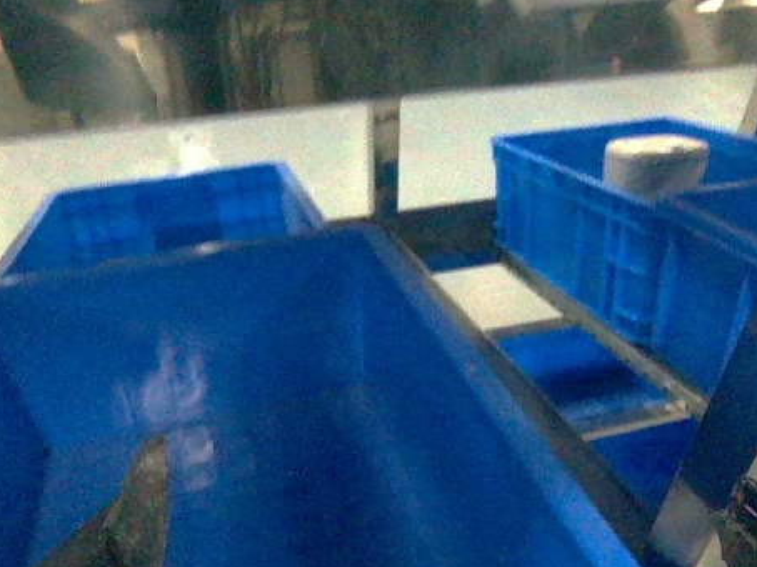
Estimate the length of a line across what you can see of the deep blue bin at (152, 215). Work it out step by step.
Actual span ~ 32.9 cm
Edge pixels: (17, 238), (305, 191)
Span in pixels = sqrt((305 - 17)**2 + (238 - 191)**2) = 292 px
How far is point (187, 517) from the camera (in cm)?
54.7
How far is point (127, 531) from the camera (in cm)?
8.6
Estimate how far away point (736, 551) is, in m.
0.098
